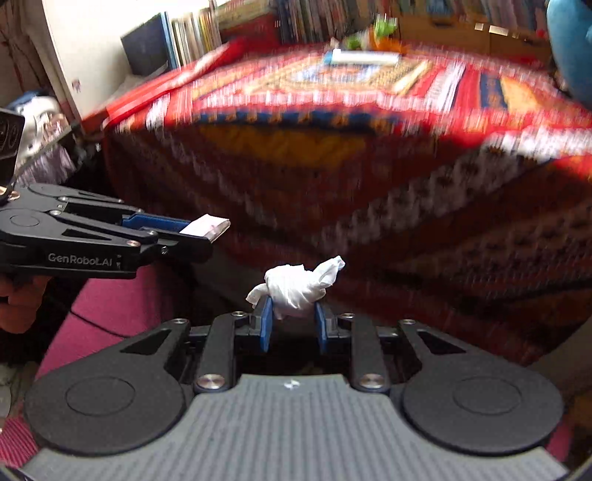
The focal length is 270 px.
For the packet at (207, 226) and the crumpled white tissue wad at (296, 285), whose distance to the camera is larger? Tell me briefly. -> I'd go with the packet.
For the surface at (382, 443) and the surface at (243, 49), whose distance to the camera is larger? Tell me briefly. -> I'd go with the surface at (243, 49).
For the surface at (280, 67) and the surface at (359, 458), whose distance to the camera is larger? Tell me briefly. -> I'd go with the surface at (280, 67).
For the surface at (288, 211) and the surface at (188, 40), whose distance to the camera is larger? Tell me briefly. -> I'd go with the surface at (188, 40).
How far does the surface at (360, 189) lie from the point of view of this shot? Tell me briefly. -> Maybe 22.4 cm.
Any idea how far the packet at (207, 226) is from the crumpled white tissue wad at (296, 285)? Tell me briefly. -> Around 10.0 cm, point to point.
